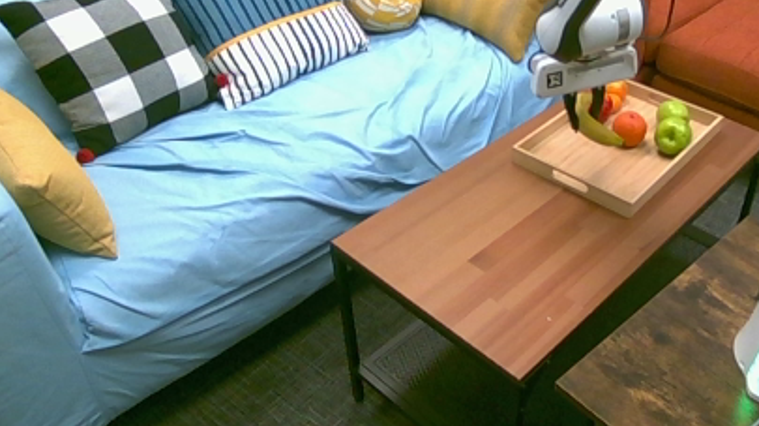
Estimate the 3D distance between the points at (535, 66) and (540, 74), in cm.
1.7
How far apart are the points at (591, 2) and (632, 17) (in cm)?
13.5
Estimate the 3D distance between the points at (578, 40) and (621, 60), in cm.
24.2
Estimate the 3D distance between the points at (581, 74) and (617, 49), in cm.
7.6
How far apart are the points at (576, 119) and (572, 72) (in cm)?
10.8
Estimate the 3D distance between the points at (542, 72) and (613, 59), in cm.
13.8
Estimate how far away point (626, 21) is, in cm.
116.7
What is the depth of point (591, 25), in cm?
113.8
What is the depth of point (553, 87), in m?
1.339
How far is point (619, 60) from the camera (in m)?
1.347
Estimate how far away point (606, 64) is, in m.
1.344
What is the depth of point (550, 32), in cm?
114.7
